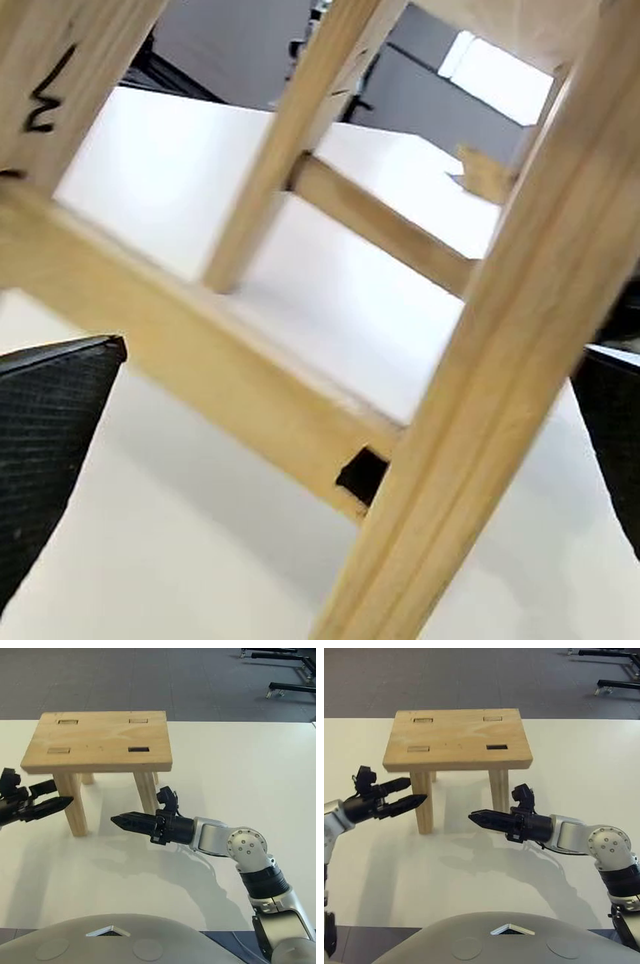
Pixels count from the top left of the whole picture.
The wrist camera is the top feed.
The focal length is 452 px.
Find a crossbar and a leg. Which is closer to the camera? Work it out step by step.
Crossbar: pixel (176, 354), depth ≈ 10.9 cm
Leg: pixel (549, 295), depth ≈ 7.4 cm
Depths: 7.4 < 10.9
Closer to the camera: leg
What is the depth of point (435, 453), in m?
0.091
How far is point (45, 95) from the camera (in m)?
0.107
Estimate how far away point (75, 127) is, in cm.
12.1
